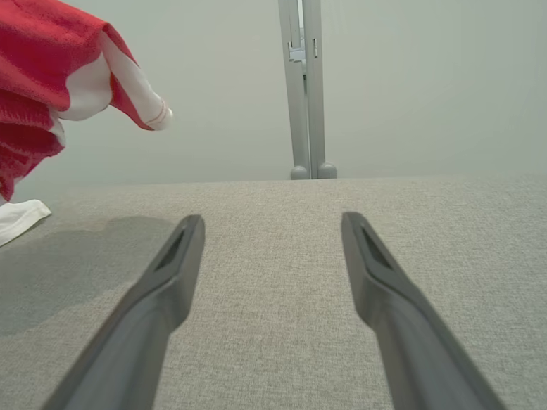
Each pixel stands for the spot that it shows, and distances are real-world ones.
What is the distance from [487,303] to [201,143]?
0.616 metres

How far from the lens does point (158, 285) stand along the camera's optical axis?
8.1cm

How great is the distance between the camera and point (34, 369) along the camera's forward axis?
8.77 inches

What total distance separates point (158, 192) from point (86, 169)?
46.5cm

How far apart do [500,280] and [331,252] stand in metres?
0.123

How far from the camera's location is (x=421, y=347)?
6.9cm

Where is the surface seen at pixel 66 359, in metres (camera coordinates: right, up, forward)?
(-0.140, -0.105, 0.227)

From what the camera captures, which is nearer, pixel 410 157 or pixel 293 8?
pixel 293 8

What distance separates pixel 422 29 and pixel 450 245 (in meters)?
0.476

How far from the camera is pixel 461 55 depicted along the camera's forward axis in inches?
24.17

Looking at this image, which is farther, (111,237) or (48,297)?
(111,237)

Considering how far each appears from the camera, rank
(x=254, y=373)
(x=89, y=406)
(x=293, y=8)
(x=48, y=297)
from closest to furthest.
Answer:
(x=89, y=406) < (x=254, y=373) < (x=48, y=297) < (x=293, y=8)

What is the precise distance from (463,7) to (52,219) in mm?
708

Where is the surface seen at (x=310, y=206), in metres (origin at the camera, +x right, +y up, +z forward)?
(0.038, -0.002, 0.363)

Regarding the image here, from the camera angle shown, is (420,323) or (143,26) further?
(143,26)

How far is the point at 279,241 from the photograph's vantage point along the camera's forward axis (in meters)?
0.312

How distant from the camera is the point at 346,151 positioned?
72.3 centimetres

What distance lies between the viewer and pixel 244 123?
707 millimetres

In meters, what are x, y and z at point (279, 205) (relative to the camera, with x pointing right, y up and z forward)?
(0.006, -0.001, 0.372)

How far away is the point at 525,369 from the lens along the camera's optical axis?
19.6 centimetres

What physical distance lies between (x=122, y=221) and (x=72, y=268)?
0.080 m

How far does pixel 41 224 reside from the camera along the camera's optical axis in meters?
0.391

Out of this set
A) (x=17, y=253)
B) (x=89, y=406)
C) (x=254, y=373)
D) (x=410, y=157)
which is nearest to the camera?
(x=89, y=406)
